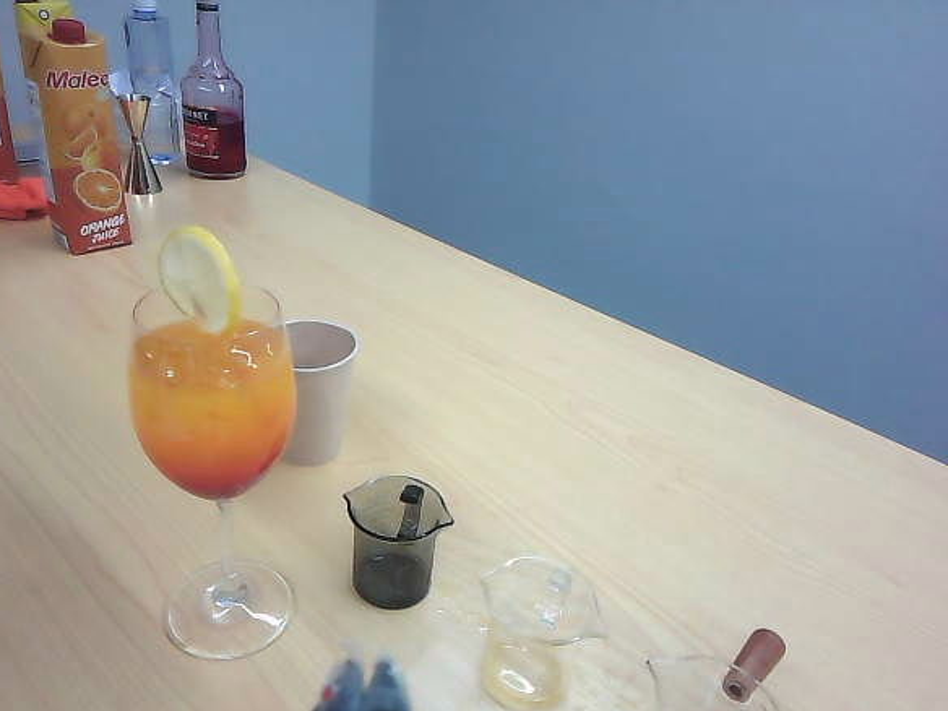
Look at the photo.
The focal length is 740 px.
- If we only count the gripper's forward direction, how far is the goblet at (x=213, y=406) from the fingertips (cm)?
- 21.3 centimetres or so.
- How far apart sideways are the gripper tips and the goblet at (x=213, y=406), and in what direction (cm)?
- 9.6 centimetres left, approximately.
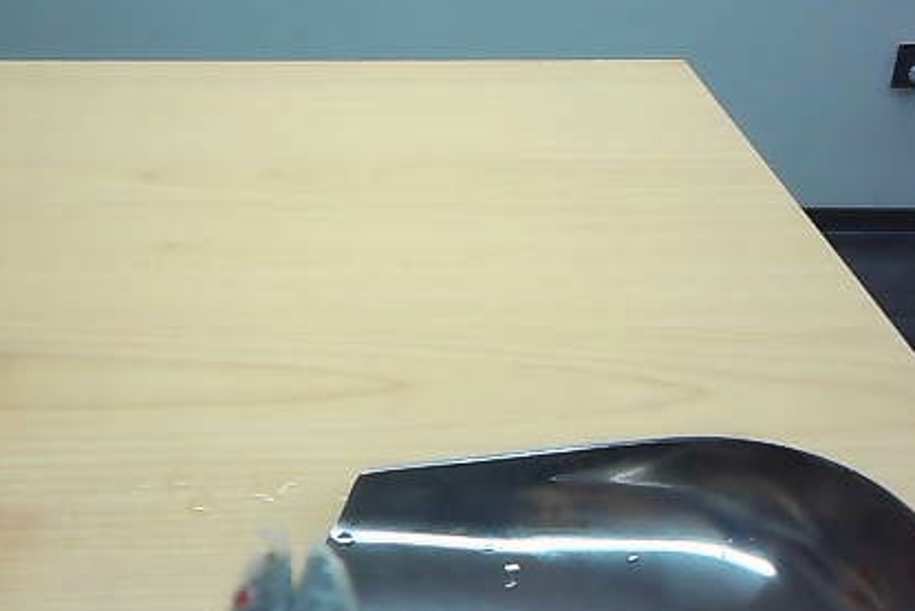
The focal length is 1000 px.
- If we only count the gripper's forward direction, how far is the shiny steel scoop at (x=666, y=570) from the fingertips (cm)?
- 11.5 centimetres or so.
- How far apart sideways are the gripper tips and the shiny steel scoop at (x=666, y=570), and in what direction (cm)?
- 8.0 centimetres right, approximately.
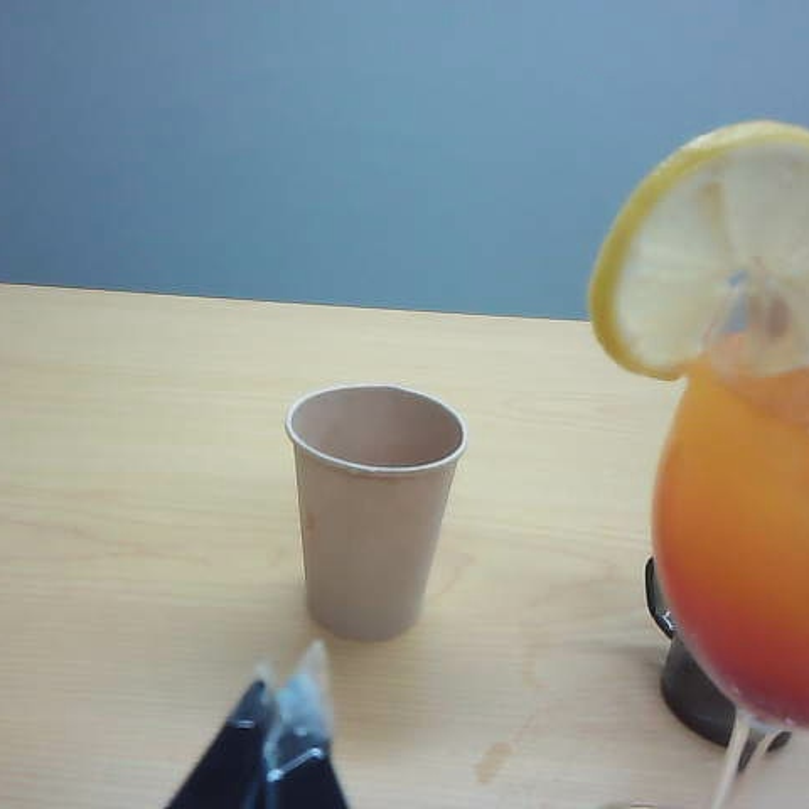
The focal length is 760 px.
- If we only count the gripper's forward direction, how far is the slice at (x=730, y=245) from the fingertips (cm)?
- 8.4 centimetres or so.
- How far apart sideways are the gripper tips and the slice at (x=730, y=245), and in what direction (cm)?
- 8.4 centimetres right, approximately.
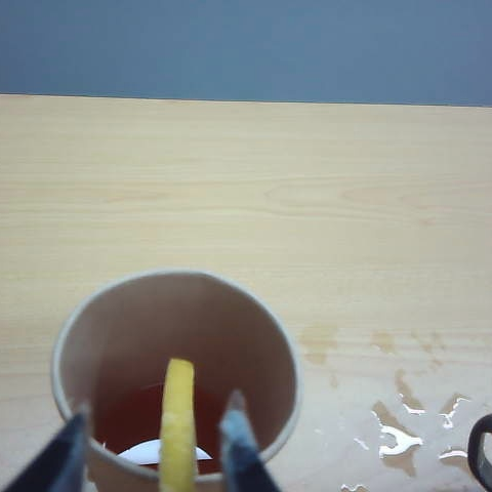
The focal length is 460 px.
- If we only count the gripper's forward direction, how far is the paper cup at (x=174, y=309) from the fingertips (cm)?
- 7.6 centimetres or so.
- How far apart sideways are the gripper tips and the upright lemon slice at (x=177, y=424), and in what direction (cm)?
- 0.5 centimetres right, approximately.
